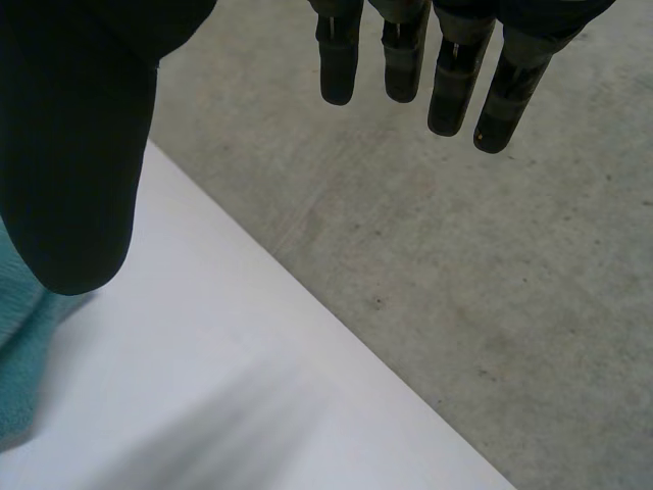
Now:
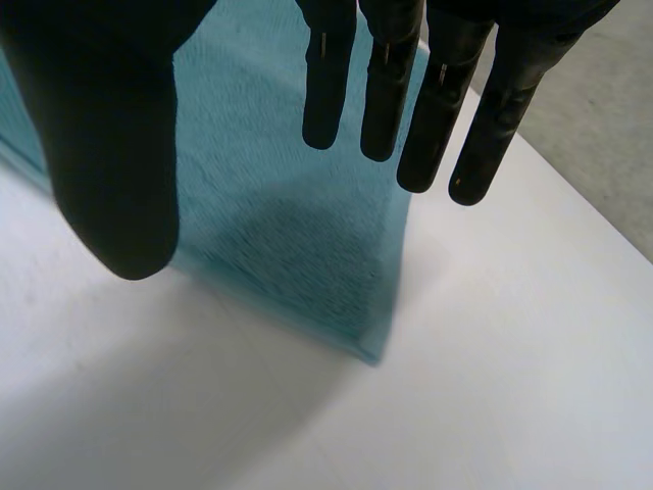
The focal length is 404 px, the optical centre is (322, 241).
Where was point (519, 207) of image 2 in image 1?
[376, 439]
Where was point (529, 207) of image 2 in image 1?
[383, 436]
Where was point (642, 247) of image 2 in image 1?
[470, 440]
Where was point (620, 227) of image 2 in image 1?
[453, 424]
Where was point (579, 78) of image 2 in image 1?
[406, 312]
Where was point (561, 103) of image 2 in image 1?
[397, 329]
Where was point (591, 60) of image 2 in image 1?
[412, 301]
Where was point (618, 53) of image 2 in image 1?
[428, 298]
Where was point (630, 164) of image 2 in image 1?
[450, 376]
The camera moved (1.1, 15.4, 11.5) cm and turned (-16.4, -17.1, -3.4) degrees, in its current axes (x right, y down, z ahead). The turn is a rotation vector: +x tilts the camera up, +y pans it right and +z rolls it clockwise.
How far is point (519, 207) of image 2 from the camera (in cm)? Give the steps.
In image 1: (376, 439)
Lens distortion: small
Corrected for the turn = (376, 439) rotated by (16.4, 17.1, 3.4) degrees = (488, 326)
Parallax in y = 326 - 207 = 119 px
Pixels from centre = 326 - 241 = 85 px
Depth = (focal length · move down - pixels from centre · move ahead) / parallax = (404 · 15.4 - 85 · 11.5) / 119 = (6221.6 - 977.5) / 119 = 5244.1 / 119 = 44.1 cm
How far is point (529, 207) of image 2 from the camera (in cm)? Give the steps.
In image 1: (383, 436)
Lens distortion: small
Corrected for the turn = (383, 436) rotated by (16.4, 17.1, 3.4) degrees = (496, 324)
Parallax in y = 324 - 207 = 117 px
Pixels from centre = 324 - 241 = 83 px
Depth = (focal length · move down - pixels from centre · move ahead) / parallax = (404 · 15.4 - 83 · 11.5) / 117 = (6221.6 - 954.5) / 117 = 5267.1 / 117 = 45.0 cm
